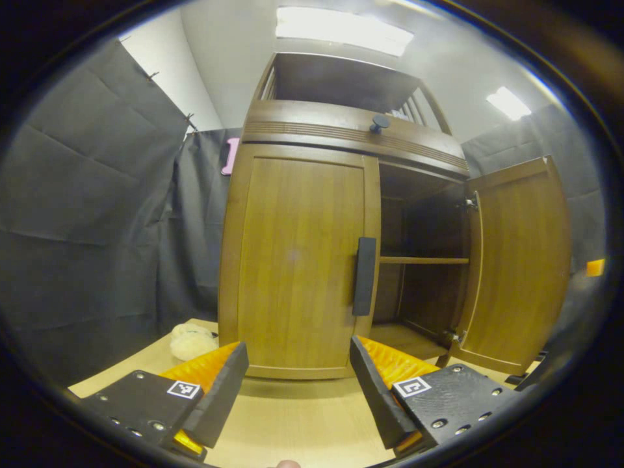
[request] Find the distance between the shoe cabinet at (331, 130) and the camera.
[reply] About 27.0 cm.
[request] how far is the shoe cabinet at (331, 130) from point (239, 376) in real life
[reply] Roughly 33.1 cm in a straight line.
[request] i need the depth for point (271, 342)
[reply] 22.7 cm.
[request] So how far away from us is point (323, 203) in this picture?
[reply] Close to 25.9 cm.
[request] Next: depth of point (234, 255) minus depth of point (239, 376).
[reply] by 14.4 cm
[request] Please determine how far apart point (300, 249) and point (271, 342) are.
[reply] The distance is about 14.2 cm.
